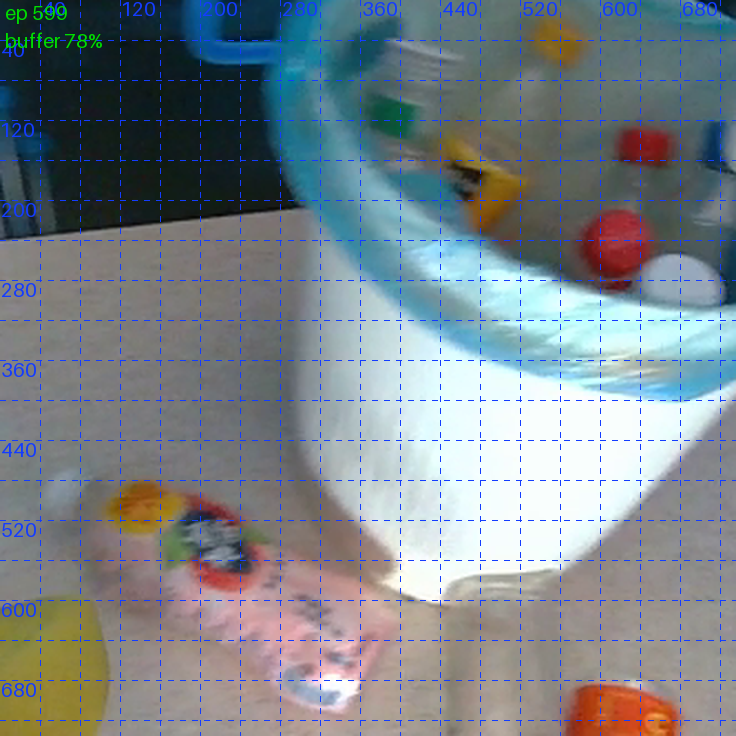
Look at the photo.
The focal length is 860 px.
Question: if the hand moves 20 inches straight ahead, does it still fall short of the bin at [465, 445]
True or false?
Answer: False.

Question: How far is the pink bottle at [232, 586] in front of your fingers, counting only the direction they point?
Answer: About 10.7 inches along the axis.

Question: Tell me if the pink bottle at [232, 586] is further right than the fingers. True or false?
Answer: False.

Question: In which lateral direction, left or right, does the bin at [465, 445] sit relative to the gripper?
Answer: The bin at [465, 445]? right.

